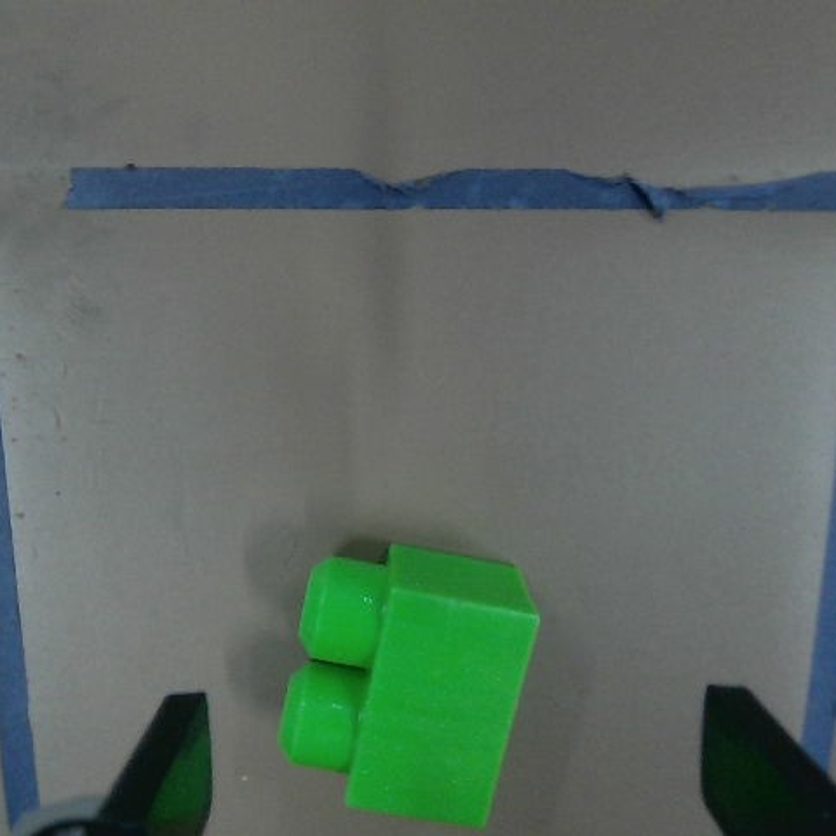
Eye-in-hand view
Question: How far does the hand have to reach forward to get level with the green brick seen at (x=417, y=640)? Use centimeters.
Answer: 4

